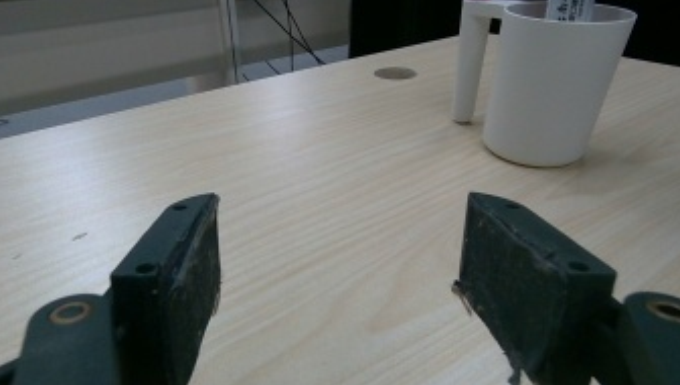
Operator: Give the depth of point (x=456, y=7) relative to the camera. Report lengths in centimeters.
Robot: 126.8 cm or so.
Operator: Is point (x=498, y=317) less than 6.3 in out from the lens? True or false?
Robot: true
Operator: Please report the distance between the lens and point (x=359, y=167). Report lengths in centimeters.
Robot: Around 31.5 cm.
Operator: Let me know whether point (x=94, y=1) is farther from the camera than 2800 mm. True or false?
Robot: false
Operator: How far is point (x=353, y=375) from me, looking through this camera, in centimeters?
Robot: I'd estimate 17.0 cm.
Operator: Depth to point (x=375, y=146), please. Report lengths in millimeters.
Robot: Depth: 343 mm.
